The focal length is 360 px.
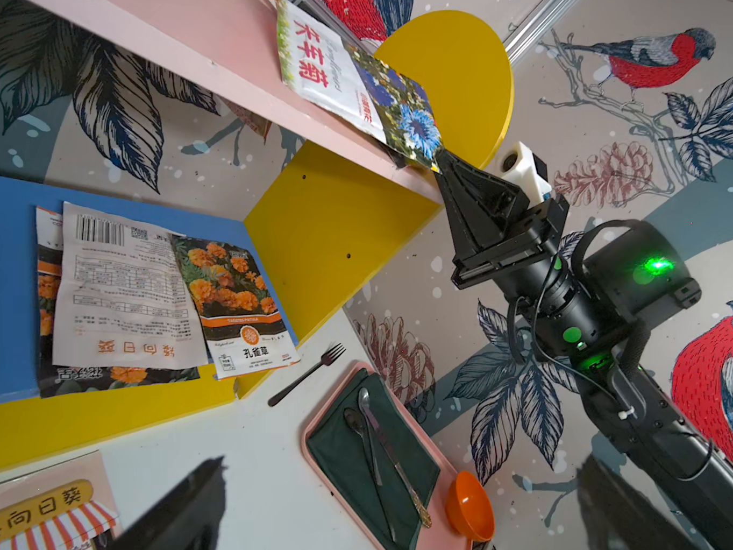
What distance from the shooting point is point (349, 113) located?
230mm

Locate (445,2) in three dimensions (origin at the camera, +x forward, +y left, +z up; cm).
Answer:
(60.5, -13.7, 44.0)

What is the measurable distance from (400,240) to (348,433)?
15.26 inches

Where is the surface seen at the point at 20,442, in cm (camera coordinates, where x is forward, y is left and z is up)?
(37.0, 31.5, -14.4)

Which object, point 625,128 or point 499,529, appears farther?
point 499,529

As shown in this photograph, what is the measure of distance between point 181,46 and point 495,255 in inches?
8.74

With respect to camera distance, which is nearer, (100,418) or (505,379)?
(100,418)

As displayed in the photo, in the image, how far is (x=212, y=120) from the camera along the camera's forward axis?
1.961 ft

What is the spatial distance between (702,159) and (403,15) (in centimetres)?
55.2

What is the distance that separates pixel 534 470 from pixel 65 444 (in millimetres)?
733

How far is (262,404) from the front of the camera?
0.58 metres

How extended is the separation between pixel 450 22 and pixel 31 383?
473 millimetres

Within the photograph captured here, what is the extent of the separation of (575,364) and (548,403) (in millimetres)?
464

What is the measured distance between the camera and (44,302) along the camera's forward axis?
31.4 centimetres

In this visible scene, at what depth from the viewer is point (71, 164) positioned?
53.7cm

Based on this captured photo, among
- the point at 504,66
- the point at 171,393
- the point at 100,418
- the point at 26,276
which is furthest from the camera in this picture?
the point at 171,393

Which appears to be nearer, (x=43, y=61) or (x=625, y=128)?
(x=43, y=61)

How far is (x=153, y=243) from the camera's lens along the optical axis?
41.5 centimetres

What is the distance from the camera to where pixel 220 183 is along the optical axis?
0.70 m

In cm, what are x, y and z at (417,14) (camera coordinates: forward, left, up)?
(59.9, -8.9, 41.4)

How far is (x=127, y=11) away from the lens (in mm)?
131

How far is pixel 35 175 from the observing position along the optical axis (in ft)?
1.72

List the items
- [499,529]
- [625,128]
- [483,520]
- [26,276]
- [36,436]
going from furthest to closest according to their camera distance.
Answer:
[499,529], [483,520], [625,128], [36,436], [26,276]
